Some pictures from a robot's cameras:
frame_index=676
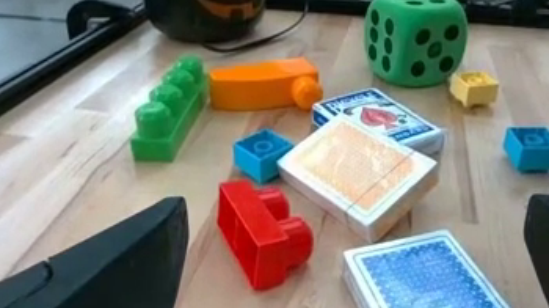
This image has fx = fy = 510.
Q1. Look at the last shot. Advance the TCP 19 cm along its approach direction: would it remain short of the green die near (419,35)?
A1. yes

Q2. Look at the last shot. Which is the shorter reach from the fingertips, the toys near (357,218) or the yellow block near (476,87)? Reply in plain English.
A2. If you compare the toys near (357,218) and the yellow block near (476,87), the one nearest the gripper jaws is the toys.

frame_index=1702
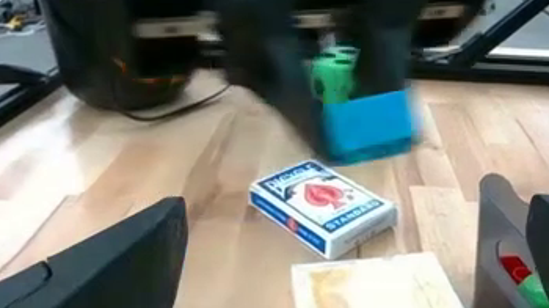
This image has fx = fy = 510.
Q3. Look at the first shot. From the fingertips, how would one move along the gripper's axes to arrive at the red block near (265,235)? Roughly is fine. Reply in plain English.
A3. Measured from the fingertips in the gripper frame, the red block near (265,235) lies 4 cm left, 10 cm down and 15 cm forward.

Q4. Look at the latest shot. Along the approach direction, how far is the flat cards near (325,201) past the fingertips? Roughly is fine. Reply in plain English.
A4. The approach depth from the fingertips to the flat cards near (325,201) is about 24 cm.

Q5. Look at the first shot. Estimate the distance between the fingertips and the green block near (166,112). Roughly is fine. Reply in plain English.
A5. The separation between the fingertips and the green block near (166,112) measures 31 cm.

